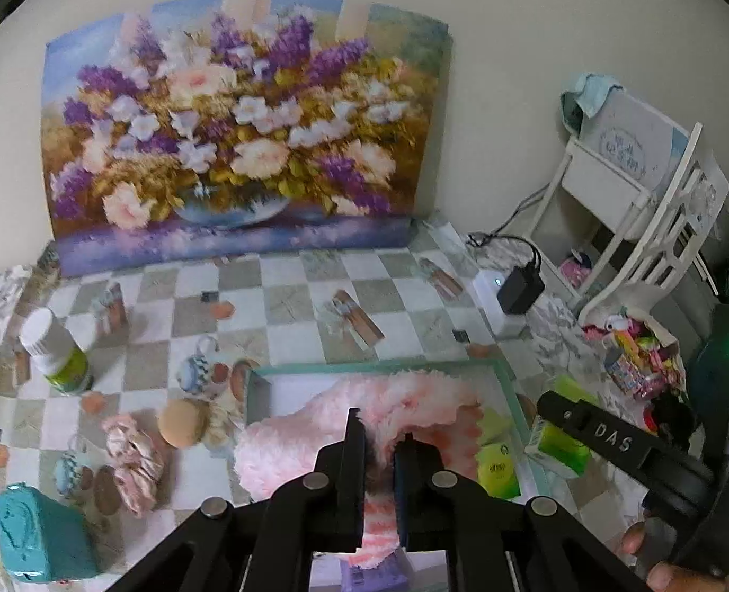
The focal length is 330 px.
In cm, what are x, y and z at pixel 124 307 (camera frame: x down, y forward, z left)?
(0.5, 35.8, 33.0)

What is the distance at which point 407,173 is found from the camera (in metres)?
0.483

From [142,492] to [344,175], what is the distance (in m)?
0.461

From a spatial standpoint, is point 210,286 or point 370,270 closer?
point 210,286

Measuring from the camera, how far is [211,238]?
0.439m

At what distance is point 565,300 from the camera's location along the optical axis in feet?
1.873

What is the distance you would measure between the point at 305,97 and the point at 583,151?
54.0 cm

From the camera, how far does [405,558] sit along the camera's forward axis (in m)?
0.222

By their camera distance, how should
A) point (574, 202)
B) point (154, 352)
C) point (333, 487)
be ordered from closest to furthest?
point (333, 487), point (154, 352), point (574, 202)

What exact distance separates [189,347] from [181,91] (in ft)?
1.091

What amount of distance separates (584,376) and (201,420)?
0.545 metres

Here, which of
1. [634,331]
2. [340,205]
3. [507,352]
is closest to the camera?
[507,352]

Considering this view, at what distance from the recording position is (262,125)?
0.379 metres

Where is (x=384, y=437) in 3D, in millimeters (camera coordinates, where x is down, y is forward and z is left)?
(44, 96, -6)

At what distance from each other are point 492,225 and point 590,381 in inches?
15.68

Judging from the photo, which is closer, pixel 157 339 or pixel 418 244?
pixel 157 339

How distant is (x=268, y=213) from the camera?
45.0 centimetres

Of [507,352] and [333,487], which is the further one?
[507,352]

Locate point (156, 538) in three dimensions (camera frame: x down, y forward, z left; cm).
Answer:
(21.1, 18.7, 19.5)

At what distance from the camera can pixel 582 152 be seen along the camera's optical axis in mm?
515

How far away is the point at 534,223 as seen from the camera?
0.688 meters

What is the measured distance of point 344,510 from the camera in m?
0.065

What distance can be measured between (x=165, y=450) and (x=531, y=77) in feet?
2.575
